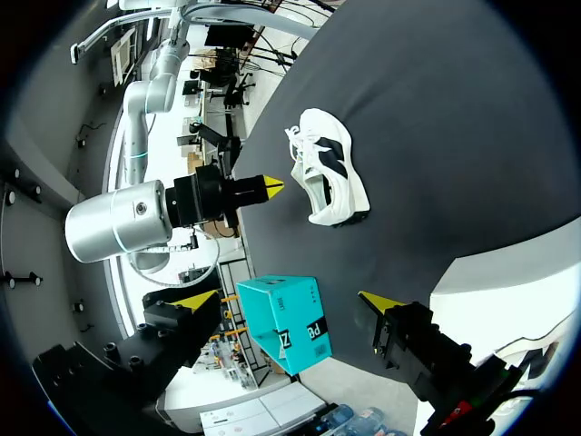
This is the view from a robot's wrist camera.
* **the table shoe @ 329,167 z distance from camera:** 343 mm
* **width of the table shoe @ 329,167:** 134 mm
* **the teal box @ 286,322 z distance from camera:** 474 mm
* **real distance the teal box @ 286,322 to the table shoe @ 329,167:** 404 mm
